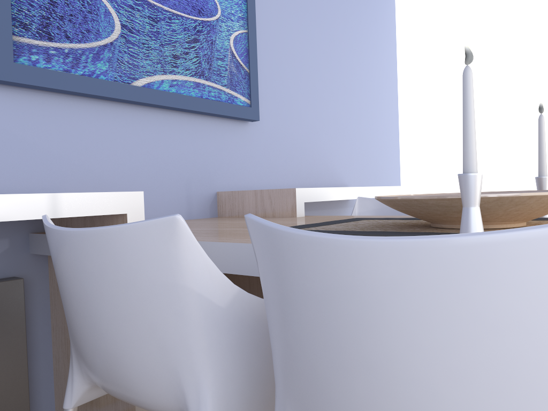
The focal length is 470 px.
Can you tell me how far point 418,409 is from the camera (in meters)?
0.49

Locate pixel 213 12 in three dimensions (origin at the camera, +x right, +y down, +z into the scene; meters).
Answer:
(-0.28, -0.88, 2.16)

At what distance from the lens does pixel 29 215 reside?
1.12 m

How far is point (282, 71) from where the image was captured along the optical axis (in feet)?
8.84

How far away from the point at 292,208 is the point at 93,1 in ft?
3.53

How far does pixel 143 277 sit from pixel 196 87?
145cm

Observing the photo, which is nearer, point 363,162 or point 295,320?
point 295,320

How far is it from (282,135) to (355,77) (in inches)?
40.1

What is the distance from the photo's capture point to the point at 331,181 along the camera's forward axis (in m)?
3.10

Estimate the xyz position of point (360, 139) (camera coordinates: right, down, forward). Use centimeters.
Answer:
(62, -47, 342)

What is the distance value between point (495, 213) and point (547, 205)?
0.10 meters

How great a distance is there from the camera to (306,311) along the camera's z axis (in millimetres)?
565

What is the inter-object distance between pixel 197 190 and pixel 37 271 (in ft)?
2.56

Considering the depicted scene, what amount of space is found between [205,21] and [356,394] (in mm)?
1935

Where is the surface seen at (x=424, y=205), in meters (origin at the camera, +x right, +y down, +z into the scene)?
(0.33, 0.00, 1.05)

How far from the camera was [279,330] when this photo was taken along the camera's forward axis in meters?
0.63

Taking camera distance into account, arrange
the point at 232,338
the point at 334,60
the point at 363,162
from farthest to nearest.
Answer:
the point at 363,162, the point at 334,60, the point at 232,338

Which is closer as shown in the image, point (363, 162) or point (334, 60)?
point (334, 60)

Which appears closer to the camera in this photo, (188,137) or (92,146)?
(92,146)

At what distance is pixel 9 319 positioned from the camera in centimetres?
144

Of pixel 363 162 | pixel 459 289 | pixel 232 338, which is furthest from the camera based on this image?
pixel 363 162

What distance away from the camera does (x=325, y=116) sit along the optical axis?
305 cm

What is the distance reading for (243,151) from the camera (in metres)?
2.42
